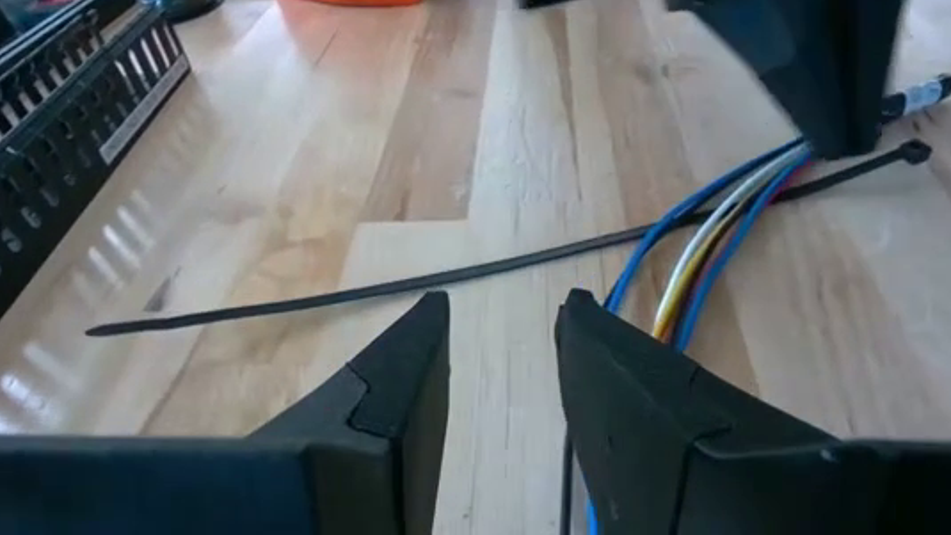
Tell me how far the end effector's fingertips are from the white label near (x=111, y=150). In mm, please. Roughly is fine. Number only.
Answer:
265
